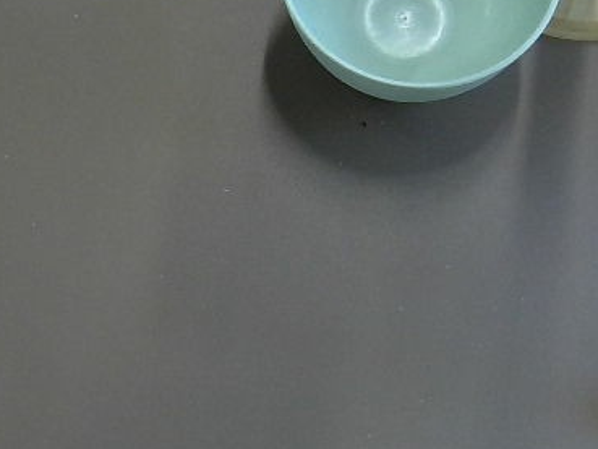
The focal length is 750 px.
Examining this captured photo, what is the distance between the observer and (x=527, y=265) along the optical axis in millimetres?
380

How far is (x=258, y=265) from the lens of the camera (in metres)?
0.382

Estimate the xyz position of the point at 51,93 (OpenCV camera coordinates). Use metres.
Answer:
(-0.133, -0.070, 0.408)

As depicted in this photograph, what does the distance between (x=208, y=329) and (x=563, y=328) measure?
6.97 inches

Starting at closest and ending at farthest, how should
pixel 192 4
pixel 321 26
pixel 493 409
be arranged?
pixel 493 409
pixel 321 26
pixel 192 4

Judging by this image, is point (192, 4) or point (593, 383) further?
point (192, 4)

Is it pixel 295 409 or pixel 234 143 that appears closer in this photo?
pixel 295 409

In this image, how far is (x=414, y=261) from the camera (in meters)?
0.381

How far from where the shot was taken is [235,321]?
1.226ft

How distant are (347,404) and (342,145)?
135 millimetres

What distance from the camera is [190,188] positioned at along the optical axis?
1.289 ft

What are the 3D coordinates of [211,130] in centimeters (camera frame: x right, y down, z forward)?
(-4.6, -4.9, 40.1)

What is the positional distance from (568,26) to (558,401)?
0.197m

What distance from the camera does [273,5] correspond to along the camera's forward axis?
0.420m

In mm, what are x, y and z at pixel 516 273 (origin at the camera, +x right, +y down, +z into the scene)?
(110, 25, 379)

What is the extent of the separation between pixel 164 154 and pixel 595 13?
0.781 ft

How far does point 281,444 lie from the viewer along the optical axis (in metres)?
0.357

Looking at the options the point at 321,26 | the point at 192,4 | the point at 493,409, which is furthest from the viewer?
the point at 192,4

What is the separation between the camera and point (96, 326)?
0.374 metres

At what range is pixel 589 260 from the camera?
38.0 centimetres

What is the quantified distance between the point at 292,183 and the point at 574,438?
18.8cm

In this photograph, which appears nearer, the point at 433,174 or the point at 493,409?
the point at 493,409

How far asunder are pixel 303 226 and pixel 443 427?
0.122m
